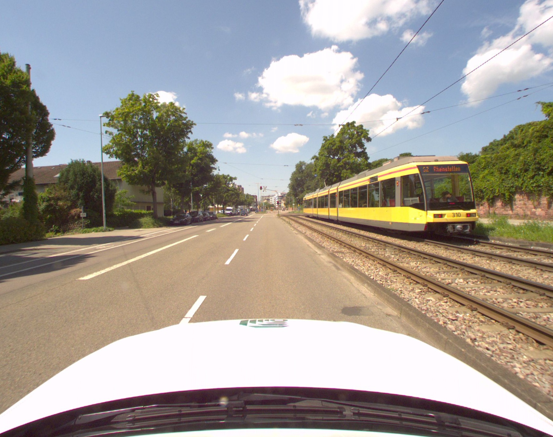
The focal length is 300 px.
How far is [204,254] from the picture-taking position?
988 cm

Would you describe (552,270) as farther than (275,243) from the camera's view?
No

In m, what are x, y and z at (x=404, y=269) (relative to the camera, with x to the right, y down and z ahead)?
(2.77, 1.09, 6.67)

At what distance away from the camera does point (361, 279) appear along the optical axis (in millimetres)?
6088

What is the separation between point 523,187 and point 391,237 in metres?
10.0

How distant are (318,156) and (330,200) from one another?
31934mm

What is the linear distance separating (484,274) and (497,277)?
0.33 m

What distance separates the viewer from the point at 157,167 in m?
32.5

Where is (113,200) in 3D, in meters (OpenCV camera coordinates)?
(-17.30, -1.89, 30.20)

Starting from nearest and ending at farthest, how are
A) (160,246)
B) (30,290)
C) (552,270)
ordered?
(30,290) → (552,270) → (160,246)

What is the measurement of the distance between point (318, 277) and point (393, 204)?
27.9 ft

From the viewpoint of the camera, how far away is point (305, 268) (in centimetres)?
758

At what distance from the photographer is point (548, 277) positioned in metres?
6.09

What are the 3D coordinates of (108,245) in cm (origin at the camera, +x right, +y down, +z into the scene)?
(-911, 143, 1547)

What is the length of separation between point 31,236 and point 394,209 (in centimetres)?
1990

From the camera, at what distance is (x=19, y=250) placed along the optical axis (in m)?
13.3

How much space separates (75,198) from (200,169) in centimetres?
2186

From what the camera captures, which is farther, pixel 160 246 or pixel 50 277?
pixel 160 246

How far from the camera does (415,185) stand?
16274mm

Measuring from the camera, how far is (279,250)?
1069 centimetres

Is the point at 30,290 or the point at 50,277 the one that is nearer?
the point at 30,290

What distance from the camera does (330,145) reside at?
173ft

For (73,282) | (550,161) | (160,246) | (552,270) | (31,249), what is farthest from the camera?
(550,161)
